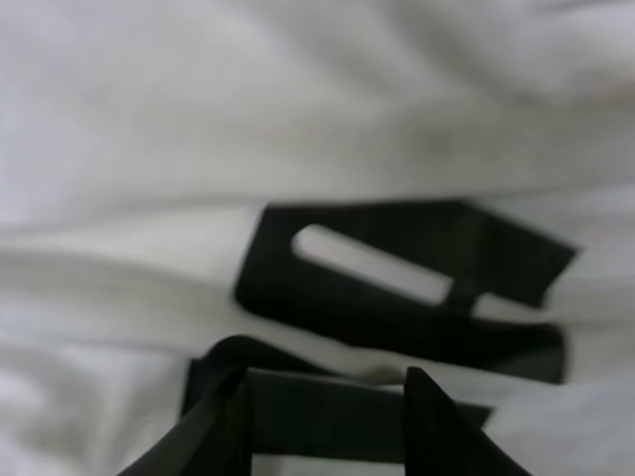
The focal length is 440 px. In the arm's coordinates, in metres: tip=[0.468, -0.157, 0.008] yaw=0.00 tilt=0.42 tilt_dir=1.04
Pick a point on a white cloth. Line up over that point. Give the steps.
White cloth: pixel (118, 111)
Going straight down, the gripper lands at: (312, 358)
Gap right in the image ~ -0.042 m
Gap up in the image ~ 0.059 m
Image right, in the arm's axes = (cos(yaw), sin(yaw)) = (cos(0.00), sin(0.00)) = (1.000, 0.000)
Image up, in the arm's axes = (-sin(yaw), cos(yaw)) = (0.000, 1.000)
Move = gap right * image right + gap up * image up = -0.042 * (1.000, 0.000) + 0.059 * (0.000, 1.000) = (-0.042, 0.059) m
New position = tip + move = (0.468, -0.157) + (-0.042, 0.059) = (0.426, -0.098) m
Length of the move = sqrt((-0.042)**2 + 0.059**2) = 0.072 m
Lined up before moving (within 0.02 m)? 0.072 >= 0.02, so no
